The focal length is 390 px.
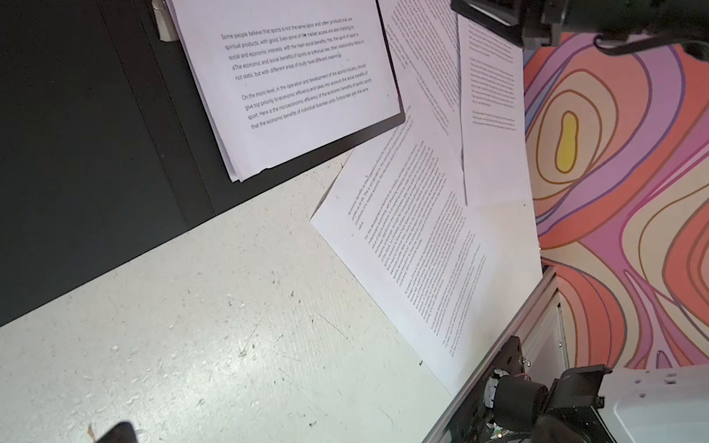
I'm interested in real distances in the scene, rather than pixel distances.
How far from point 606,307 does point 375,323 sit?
54.5 centimetres

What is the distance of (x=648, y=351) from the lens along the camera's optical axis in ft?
2.29

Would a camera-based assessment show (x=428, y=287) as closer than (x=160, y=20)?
No

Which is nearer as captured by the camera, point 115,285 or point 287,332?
point 115,285

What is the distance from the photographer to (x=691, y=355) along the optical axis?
0.66 m

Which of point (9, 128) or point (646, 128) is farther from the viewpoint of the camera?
point (646, 128)

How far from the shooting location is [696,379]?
1.245 feet

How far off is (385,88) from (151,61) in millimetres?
226

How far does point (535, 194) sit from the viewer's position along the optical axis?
2.420 ft

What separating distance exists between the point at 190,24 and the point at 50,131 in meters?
0.11

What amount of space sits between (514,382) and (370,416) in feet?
0.77

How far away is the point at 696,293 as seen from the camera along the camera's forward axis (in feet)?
2.06

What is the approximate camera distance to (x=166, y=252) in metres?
0.23

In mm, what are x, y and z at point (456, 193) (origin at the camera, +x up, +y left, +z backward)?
(32, -124, -492)

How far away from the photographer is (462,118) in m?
0.50

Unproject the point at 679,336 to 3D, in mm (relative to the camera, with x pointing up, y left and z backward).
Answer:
(-173, -519, -661)

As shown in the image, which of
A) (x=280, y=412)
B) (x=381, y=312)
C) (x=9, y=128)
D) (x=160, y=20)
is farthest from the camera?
(x=381, y=312)

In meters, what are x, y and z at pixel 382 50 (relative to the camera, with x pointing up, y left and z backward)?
(0.157, -0.026, -0.389)

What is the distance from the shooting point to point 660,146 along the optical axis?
0.60 meters

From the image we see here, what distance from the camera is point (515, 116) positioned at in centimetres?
62.6

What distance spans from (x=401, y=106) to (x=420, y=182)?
79mm

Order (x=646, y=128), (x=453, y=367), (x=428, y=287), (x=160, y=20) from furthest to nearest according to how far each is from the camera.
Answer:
(x=646, y=128) > (x=453, y=367) > (x=428, y=287) > (x=160, y=20)

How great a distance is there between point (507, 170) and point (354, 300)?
35.9 cm
